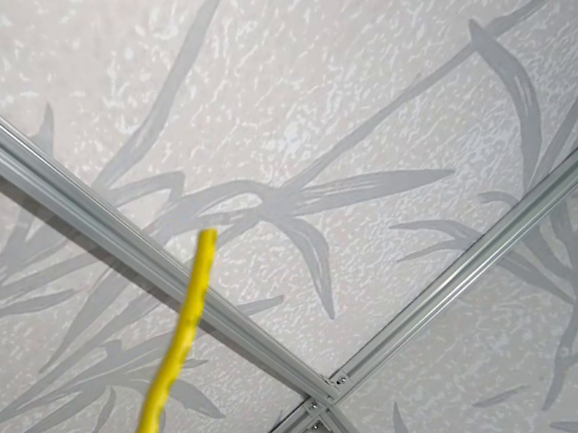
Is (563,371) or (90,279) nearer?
(90,279)

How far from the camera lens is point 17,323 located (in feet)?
1.446

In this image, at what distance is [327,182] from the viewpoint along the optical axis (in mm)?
635

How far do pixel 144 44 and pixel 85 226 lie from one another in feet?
0.478

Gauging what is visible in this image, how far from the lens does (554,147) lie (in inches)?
35.65

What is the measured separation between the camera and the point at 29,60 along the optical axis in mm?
343

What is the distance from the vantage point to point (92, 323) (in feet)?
1.664

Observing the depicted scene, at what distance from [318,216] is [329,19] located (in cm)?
22.2

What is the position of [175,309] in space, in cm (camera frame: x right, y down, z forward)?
(-13.5, 10.4, 58.1)

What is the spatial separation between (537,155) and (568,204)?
10.8cm

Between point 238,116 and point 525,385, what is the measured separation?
1.978 feet

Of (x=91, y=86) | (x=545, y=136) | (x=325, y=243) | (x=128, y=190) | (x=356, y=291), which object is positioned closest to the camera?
(x=91, y=86)

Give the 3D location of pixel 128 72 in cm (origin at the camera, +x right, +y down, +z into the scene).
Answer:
(-13.1, -11.1, 40.2)

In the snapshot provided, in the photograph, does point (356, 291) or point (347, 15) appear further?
point (356, 291)

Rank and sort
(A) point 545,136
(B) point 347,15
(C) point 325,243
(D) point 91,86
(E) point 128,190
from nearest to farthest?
(D) point 91,86
(E) point 128,190
(B) point 347,15
(C) point 325,243
(A) point 545,136

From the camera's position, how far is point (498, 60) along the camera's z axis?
2.317 ft

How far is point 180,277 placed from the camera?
19.47 inches

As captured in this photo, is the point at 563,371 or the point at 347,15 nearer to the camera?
the point at 347,15

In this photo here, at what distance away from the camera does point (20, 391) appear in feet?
1.590

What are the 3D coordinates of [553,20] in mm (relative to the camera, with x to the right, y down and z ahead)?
(279, -202, 726)

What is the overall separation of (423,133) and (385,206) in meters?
0.094

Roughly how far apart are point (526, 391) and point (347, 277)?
0.991 feet

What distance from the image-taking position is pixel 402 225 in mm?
783
